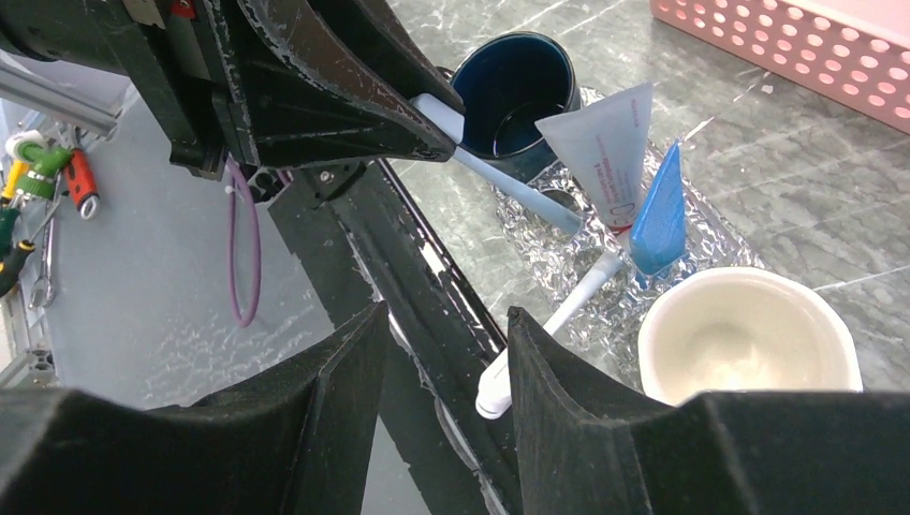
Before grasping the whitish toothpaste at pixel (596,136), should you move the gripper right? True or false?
true

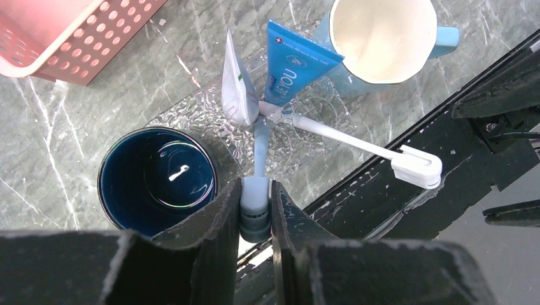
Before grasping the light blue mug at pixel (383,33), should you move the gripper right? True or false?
true

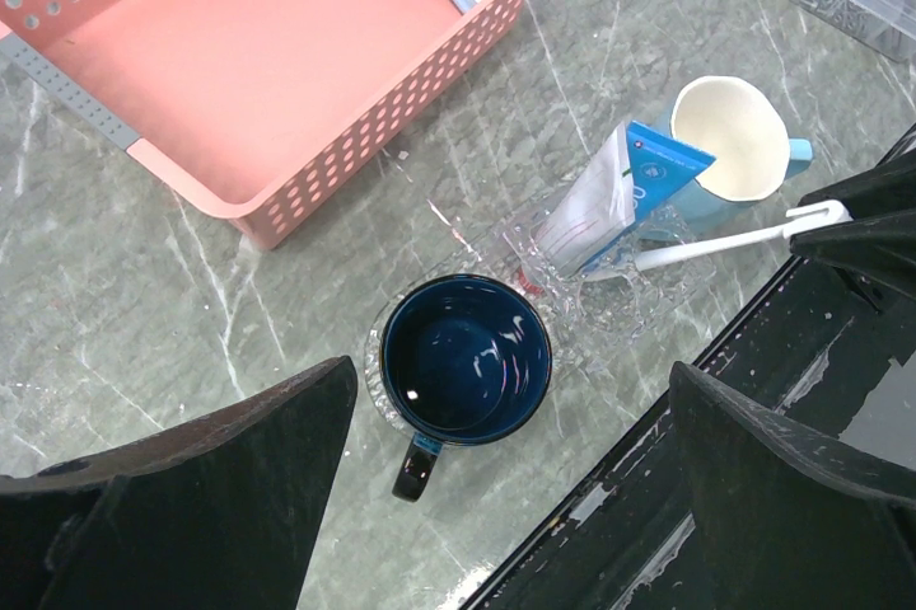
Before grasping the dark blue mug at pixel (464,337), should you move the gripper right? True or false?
false

